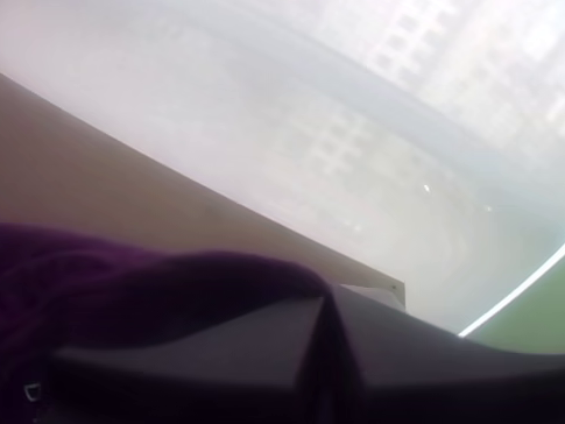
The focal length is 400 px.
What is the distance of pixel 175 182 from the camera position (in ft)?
1.81

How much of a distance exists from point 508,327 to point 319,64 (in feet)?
2.37

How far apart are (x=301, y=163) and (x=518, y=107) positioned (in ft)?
1.31

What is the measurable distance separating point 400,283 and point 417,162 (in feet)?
0.71

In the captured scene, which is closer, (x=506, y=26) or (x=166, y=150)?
(x=506, y=26)

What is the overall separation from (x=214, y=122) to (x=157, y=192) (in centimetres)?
24.5

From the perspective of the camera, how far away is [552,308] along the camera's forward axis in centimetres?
73.7

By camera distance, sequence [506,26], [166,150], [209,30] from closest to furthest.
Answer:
[506,26]
[209,30]
[166,150]

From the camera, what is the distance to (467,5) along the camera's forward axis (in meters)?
0.49

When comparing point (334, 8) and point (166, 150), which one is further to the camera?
point (166, 150)

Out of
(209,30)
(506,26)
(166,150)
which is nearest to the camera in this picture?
(506,26)

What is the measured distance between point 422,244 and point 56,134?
68.2 cm

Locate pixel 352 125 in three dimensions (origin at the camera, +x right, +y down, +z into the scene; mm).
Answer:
(118, -148, 663)

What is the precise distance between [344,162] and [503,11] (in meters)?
0.38

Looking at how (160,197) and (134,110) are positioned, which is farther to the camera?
(134,110)

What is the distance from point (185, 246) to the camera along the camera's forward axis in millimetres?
484

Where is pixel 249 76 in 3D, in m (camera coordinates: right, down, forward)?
(-0.059, -0.230, 0.655)

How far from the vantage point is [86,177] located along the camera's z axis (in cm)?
48.4

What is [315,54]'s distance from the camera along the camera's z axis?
23.95 inches

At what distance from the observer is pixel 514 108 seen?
0.56m

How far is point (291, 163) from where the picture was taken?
73.5 cm

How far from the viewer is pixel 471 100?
0.58m

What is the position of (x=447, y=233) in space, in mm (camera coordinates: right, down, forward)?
(321, 45, 734)
